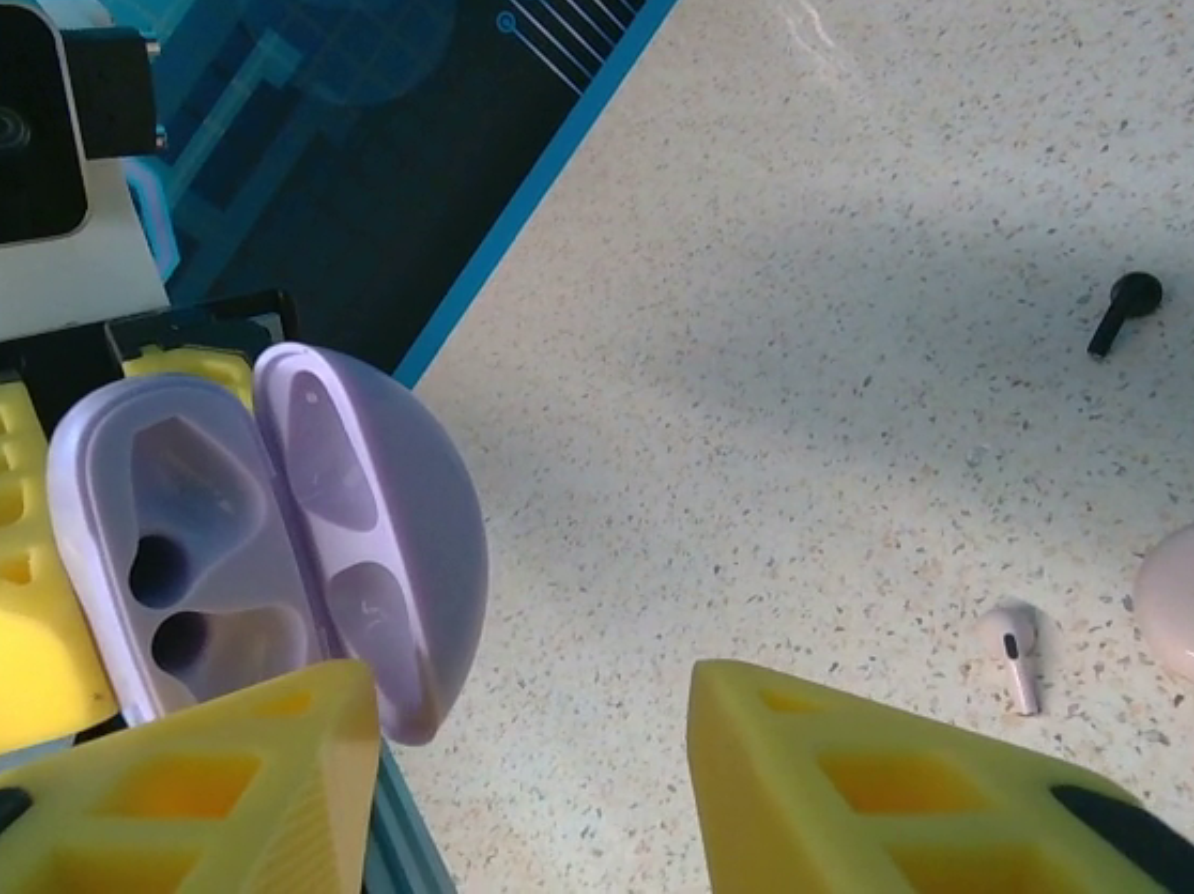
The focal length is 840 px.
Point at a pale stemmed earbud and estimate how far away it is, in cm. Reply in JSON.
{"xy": [1015, 655], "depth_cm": 25.5}
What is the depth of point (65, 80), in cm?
14.1
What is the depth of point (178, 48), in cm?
63.6
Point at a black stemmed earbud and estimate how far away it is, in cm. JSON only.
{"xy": [1120, 311], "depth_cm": 28.7}
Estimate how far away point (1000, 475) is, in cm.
30.0
